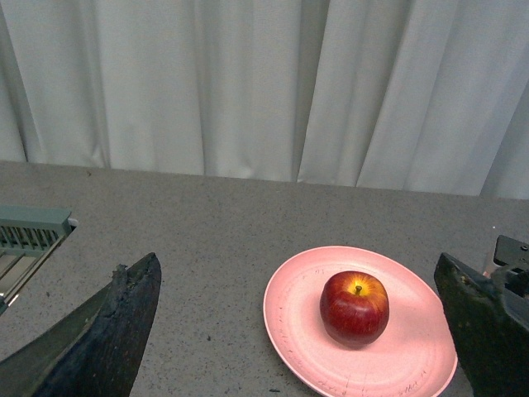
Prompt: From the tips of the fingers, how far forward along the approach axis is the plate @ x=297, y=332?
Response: approximately 187 millimetres

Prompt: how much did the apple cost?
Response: Can't tell the apple's price from a photo.

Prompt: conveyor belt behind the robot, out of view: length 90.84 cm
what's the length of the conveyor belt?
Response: The conveyor belt is 90.84 cm long.

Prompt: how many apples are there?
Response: There is one apple.

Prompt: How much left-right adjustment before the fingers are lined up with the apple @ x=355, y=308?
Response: right 87 millimetres

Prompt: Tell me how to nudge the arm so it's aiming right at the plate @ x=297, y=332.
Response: right 31 millimetres and down 265 millimetres

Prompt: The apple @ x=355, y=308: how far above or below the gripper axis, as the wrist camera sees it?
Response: down 205 millimetres

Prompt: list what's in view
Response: apple, pink plate, grey table, white curtain-like backdrop, grey-green rack-like object, dark gripper fingers

